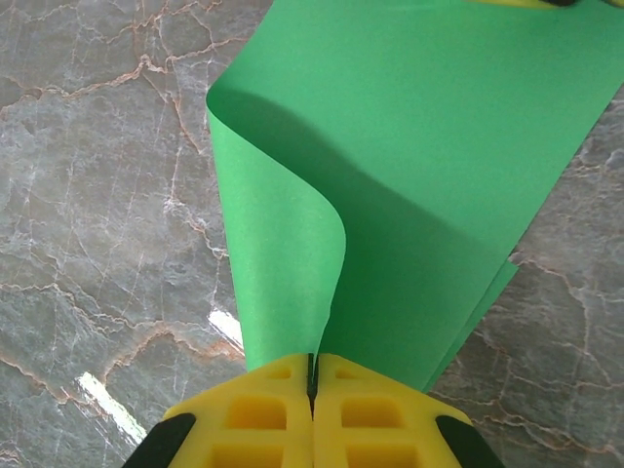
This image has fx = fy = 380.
(1) Tell me which of the surface at (427, 338) and the surface at (144, 410) sits nearer to the lens. Answer in JSON.
Solution: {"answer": "surface at (427, 338)"}
(2) Tell me which of the surface at (434, 34) and the surface at (21, 270) sits nearer to the lens. Answer in JSON.
Solution: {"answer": "surface at (434, 34)"}
(3) Tell me which of the surface at (247, 409) and the surface at (257, 293) sits nearer to the lens. Answer in JSON.
Solution: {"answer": "surface at (247, 409)"}
